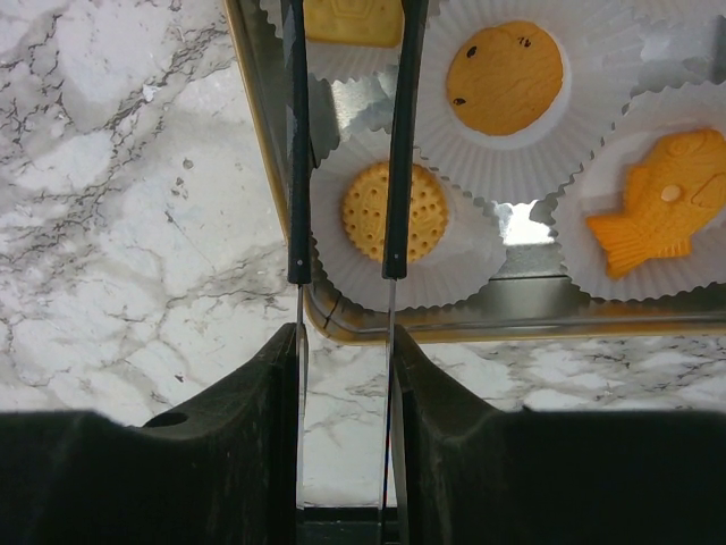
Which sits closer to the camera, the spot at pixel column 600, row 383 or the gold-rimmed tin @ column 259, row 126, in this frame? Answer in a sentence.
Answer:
Looking at the spot at pixel column 600, row 383 and the gold-rimmed tin @ column 259, row 126, the camera sits closer to the gold-rimmed tin @ column 259, row 126.
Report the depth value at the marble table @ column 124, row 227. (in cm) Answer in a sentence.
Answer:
From where the picture was taken, the marble table @ column 124, row 227 is about 26 cm away.
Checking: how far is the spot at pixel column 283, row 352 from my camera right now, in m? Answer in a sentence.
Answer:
Along the camera's viewing axis, the spot at pixel column 283, row 352 is 0.11 m out.
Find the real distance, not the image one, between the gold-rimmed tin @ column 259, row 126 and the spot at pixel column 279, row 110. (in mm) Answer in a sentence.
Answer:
distance from the gold-rimmed tin @ column 259, row 126 to the spot at pixel column 279, row 110 is roughly 15 mm
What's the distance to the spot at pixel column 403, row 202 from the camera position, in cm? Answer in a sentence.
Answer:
From the lens, the spot at pixel column 403, row 202 is about 13 cm away.
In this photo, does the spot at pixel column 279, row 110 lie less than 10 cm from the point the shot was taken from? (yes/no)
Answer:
no
